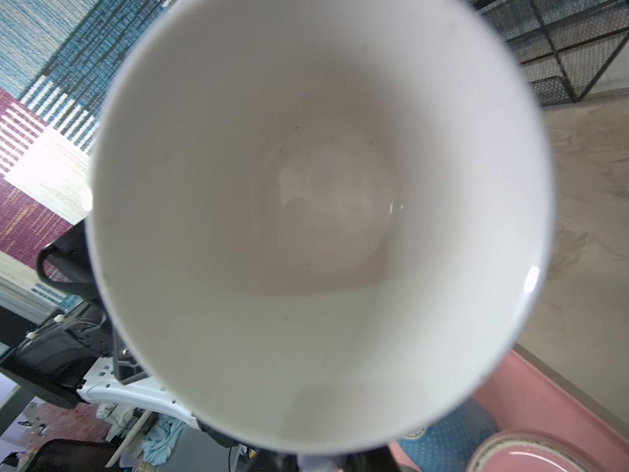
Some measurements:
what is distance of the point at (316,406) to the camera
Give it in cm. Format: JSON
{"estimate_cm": 6.6}
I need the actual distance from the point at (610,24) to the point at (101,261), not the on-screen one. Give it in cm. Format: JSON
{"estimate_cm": 60.6}
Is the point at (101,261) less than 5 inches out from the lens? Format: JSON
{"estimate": true}
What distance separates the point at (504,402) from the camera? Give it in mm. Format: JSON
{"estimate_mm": 267}
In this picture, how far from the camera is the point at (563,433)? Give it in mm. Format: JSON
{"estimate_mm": 225}
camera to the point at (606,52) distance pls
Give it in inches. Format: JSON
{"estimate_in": 13.4}
